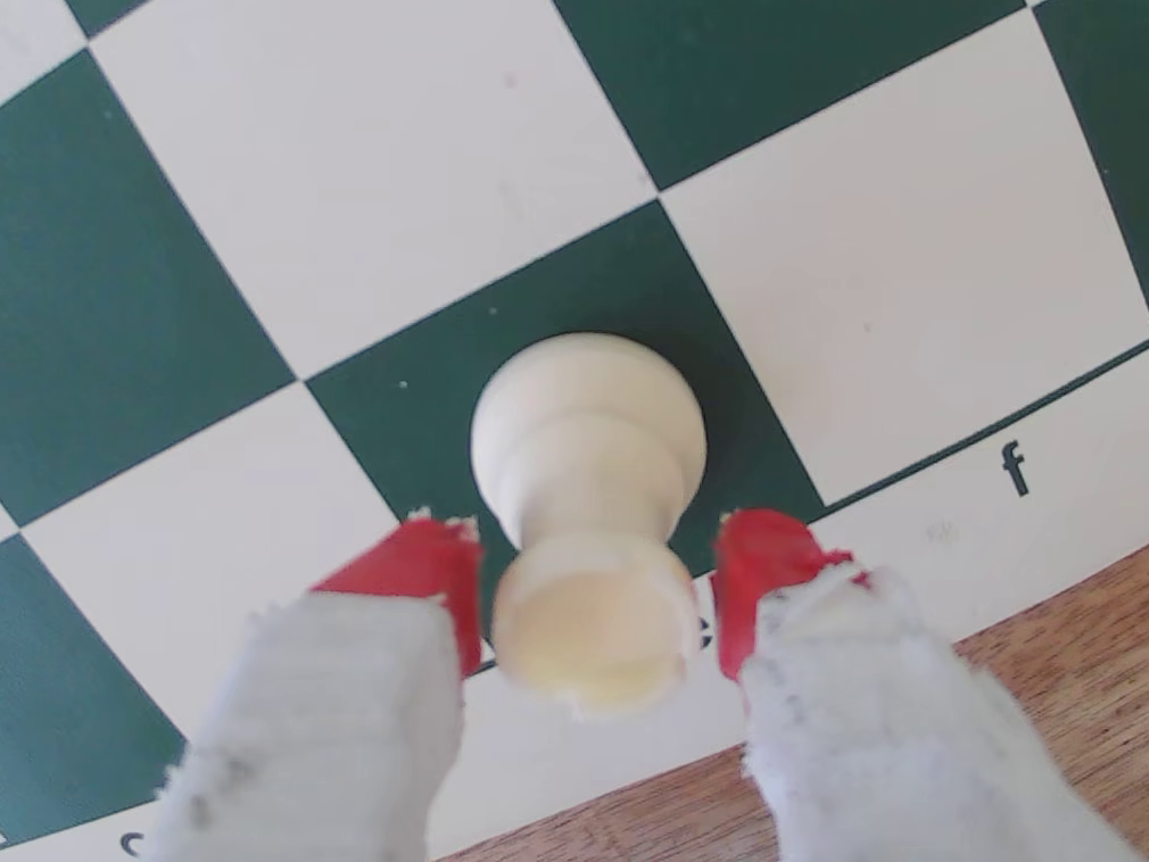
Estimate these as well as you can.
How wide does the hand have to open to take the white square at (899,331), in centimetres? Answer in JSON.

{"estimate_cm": 4}

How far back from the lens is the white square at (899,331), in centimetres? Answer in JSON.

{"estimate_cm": 12}

